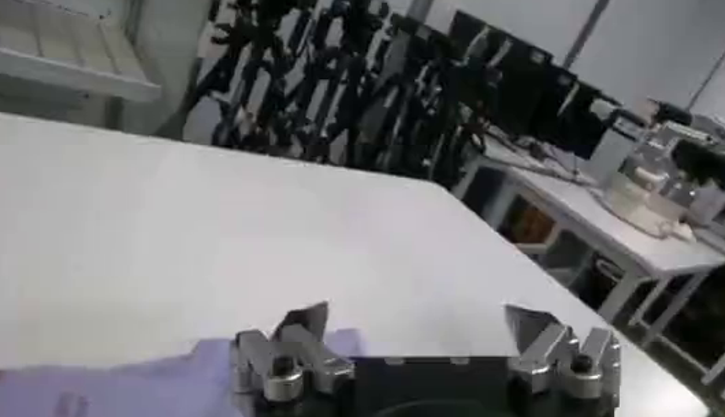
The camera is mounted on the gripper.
The camera is separated from the lavender T-shirt located at (116, 393) by 273 millimetres.
In this image, the depth of the point at (313, 185) is roughly 665 millimetres.
In the comparison between the point at (439, 306) and the point at (160, 267), the closer to the camera is the point at (160, 267).
Between the point at (608, 71) and the point at (3, 7), the one that comes first in depth is the point at (3, 7).
From the viewpoint of this photo, the point at (142, 185) is 479 millimetres away.
A straight line from the point at (142, 185) to the lavender T-shirt located at (116, 393) would be 259 millimetres long.
The distance between the lens and the point at (621, 54) is 2780 millimetres.
In the real scene, the point at (439, 306) and the point at (3, 7) are separated by 1033 millimetres, point to point.
